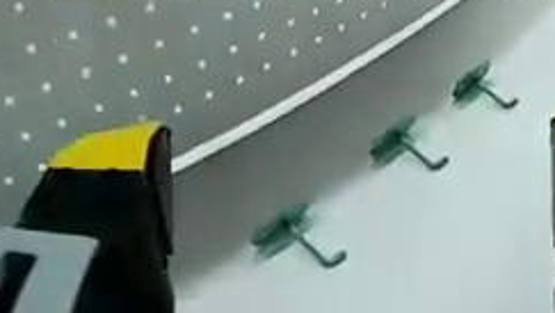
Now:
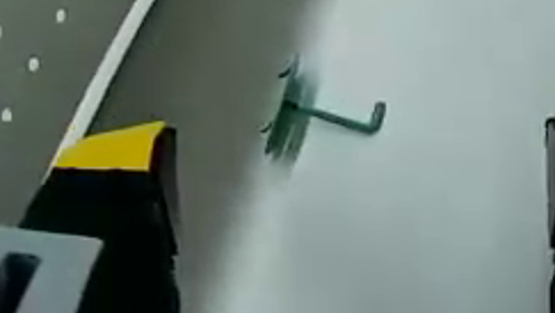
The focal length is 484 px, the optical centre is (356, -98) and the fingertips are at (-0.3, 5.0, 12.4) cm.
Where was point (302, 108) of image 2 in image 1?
[294, 233]
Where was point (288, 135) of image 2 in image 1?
[275, 244]
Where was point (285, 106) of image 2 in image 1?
[283, 224]
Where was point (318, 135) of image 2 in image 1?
[294, 253]
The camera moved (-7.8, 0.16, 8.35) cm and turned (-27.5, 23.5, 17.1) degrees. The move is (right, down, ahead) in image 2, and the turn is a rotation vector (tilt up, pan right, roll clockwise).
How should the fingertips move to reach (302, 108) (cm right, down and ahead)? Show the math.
Same point in image 1: (294, 233)
Lens distortion: too large to triangulate
Estimated depth ≈ 18.7 cm
Right of the camera ≈ -2.2 cm
Down from the camera ≈ 8.5 cm
Offset = (right, down, depth) - fingertips = (-2.2, 8.5, 18.7) - (-0.3, 5.0, 12.4) = (-1.9, 3.5, 6.3) cm
Between the fingers? no
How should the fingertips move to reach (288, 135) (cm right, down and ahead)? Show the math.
Same point in image 1: (275, 244)
Lens distortion: too large to triangulate
Estimated depth ≈ 18.4 cm
Right of the camera ≈ -2.8 cm
Down from the camera ≈ 9.7 cm
Offset = (right, down, depth) - fingertips = (-2.8, 9.7, 18.4) - (-0.3, 5.0, 12.4) = (-2.5, 4.7, 6.0) cm
Between the fingers? no
